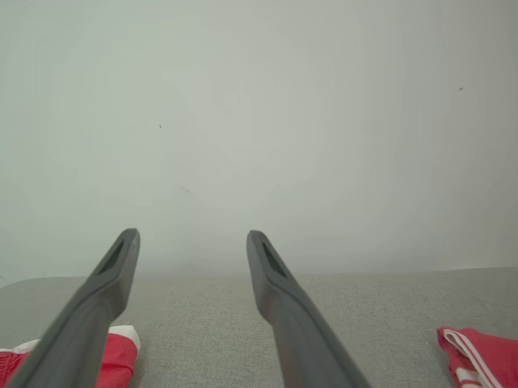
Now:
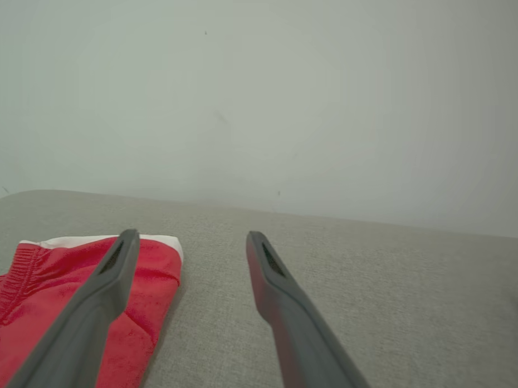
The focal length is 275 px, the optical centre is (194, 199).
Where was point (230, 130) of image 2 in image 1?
[195, 199]
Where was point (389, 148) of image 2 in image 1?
[336, 197]
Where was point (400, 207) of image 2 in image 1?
[363, 247]
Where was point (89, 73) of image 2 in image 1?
[66, 166]
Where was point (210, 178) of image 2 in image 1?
[186, 243]
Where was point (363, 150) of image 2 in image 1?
[314, 201]
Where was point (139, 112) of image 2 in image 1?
[114, 193]
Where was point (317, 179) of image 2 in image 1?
[281, 232]
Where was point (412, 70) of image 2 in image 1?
[335, 131]
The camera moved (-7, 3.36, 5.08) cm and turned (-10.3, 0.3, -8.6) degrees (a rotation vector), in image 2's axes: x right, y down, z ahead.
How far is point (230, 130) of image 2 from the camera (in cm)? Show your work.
In image 1: (195, 199)
Lens distortion: small
Without the rotation = (195, 199) rotated by (10.3, -0.3, 8.6) degrees = (197, 149)
Shift in x = 197 - 230 = -33 px
Pixels from centre = 197 - 194 = 3 px
Depth = (focal length * move right - pixels from centre * move ahead) / shift = (275 * (-7) - 3 * 5.08) / (-33) = (-1925 - 15.24) / (-33) = -1940.24 / (-33) = 58.8 cm
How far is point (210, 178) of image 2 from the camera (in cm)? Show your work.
In image 1: (186, 243)
Lens distortion: small
Without the rotation = (186, 243) rotated by (10.3, -0.3, 8.6) degrees = (182, 192)
Shift in x = 182 - 210 = -28 px
Pixels from centre = 182 - 194 = -12 px
Depth = (focal length * move right - pixels from centre * move ahead) / shift = (275 * (-7) - (-12) * 5.08) / (-28) = (-1925 - (-60.96)) / (-28) = -1864.04 / (-28) = 66.6 cm
